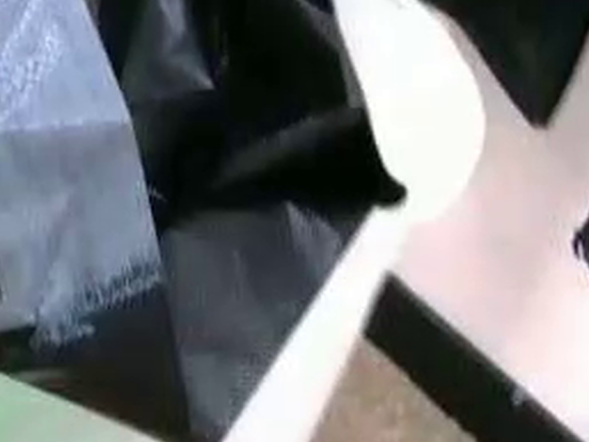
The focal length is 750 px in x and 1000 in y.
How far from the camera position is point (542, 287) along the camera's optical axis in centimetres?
57.5

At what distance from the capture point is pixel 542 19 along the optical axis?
473 millimetres

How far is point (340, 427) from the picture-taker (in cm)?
58.1

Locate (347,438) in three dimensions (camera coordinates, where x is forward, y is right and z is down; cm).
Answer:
(57.6, 3.7, 12.3)

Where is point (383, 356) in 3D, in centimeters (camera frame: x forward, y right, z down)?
(65.2, 7.3, 8.6)

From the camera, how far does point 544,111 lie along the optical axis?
47.4 cm

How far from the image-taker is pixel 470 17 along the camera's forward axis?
1.732 ft

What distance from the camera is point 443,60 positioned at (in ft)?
1.133

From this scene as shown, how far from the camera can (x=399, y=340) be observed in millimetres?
644

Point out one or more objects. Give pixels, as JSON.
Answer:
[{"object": "bag", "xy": [76, 108]}]

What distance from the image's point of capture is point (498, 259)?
58.8cm
